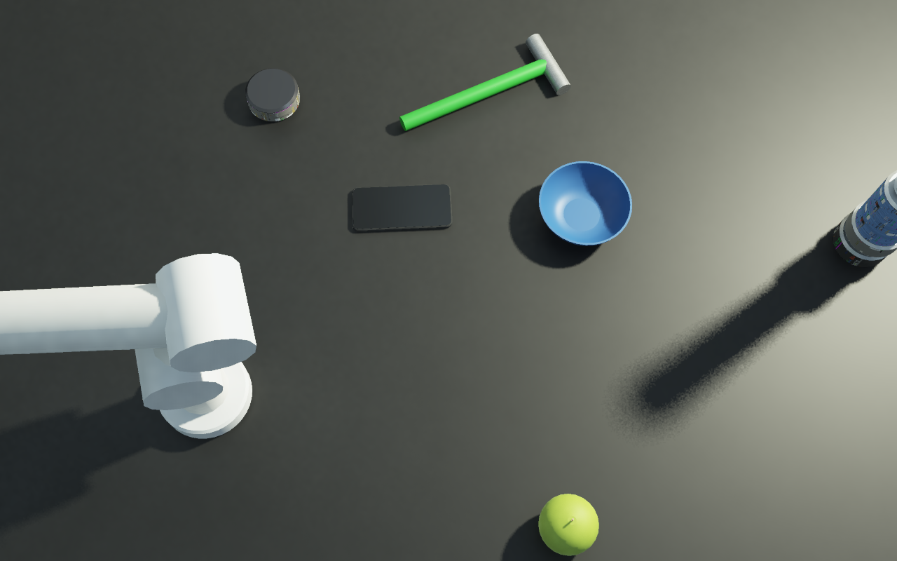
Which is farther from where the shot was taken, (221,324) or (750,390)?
(750,390)

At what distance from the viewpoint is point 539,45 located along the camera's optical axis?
64.31 inches

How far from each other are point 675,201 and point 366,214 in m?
0.488

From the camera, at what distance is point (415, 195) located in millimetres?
1546

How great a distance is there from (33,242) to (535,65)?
2.767 ft

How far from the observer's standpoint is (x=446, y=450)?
4.604 ft

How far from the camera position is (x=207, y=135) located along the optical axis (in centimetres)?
159.2

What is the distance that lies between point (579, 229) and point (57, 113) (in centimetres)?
86.7

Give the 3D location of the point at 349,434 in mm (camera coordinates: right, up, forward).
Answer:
(-142, -221, 1410)

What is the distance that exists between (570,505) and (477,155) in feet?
1.914

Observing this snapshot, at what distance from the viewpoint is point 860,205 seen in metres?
1.481

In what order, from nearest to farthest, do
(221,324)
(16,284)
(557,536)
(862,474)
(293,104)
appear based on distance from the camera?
(221,324), (557,536), (862,474), (16,284), (293,104)

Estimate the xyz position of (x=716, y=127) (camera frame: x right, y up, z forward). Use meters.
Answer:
(0.439, 0.249, 1.609)

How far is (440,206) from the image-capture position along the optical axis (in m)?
1.540

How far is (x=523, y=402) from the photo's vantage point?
1431 mm

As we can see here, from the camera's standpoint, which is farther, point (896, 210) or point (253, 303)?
point (253, 303)

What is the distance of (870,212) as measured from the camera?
1416mm
